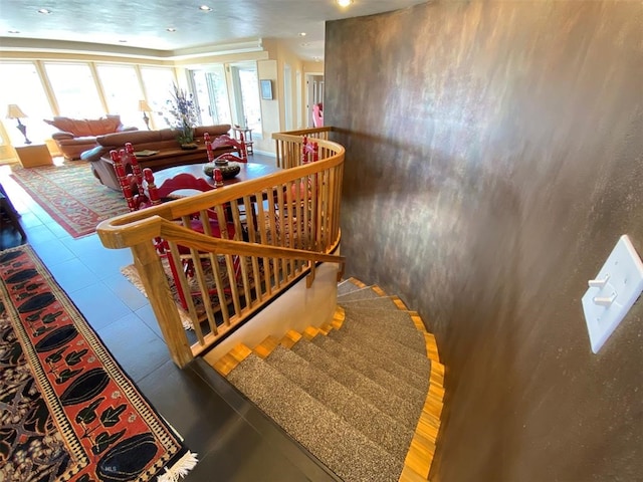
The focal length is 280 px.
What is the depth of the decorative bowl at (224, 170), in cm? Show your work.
Edges: (203, 172), (240, 170)
True size ≈ 37.1 cm
Apparent size = √((240 - 203)² + (172 - 170)²) = 37 px
Distance from the camera = focal length · true size / apparent size = 280 · 37.1 / 37 = 280.8 cm
